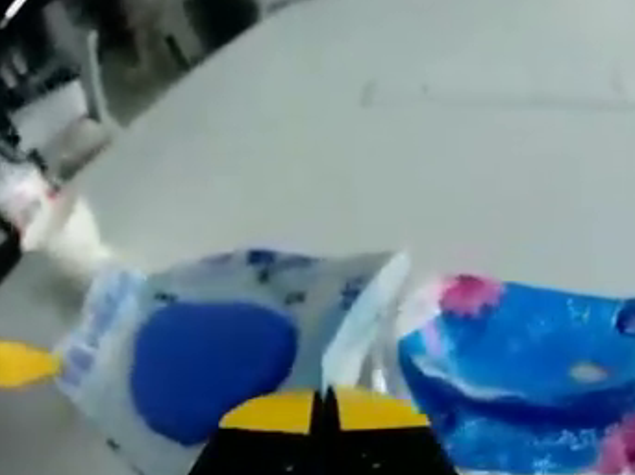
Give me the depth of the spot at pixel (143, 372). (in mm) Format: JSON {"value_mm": 178}
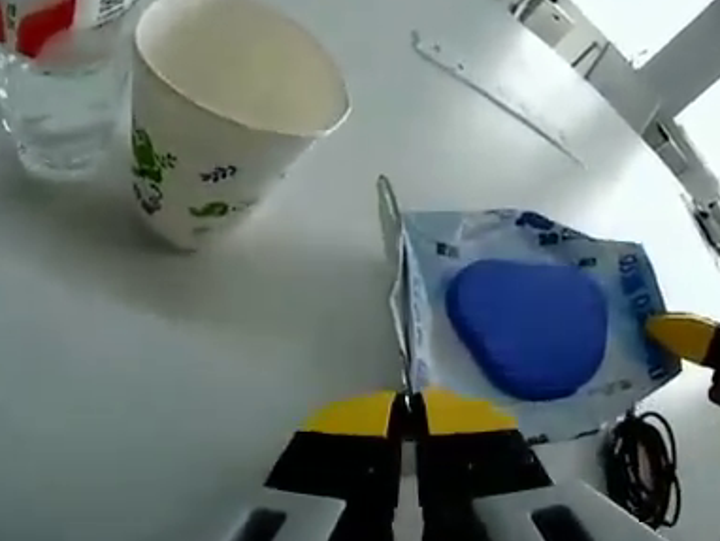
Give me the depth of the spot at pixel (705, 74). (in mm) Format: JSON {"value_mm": 1777}
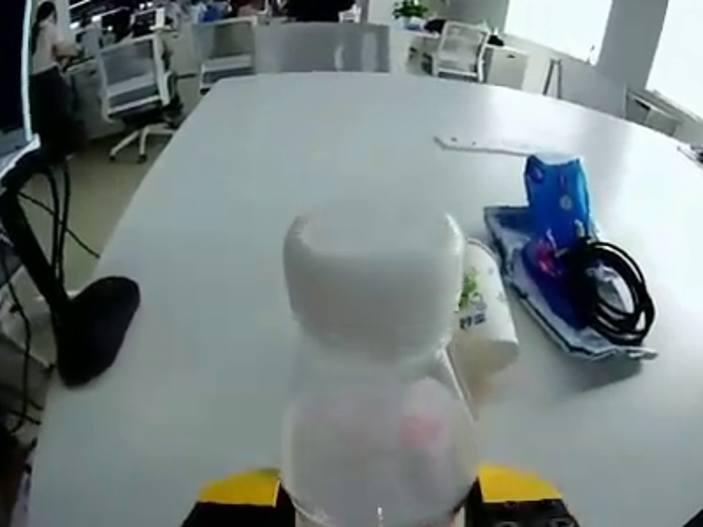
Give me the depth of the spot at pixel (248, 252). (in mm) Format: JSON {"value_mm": 332}
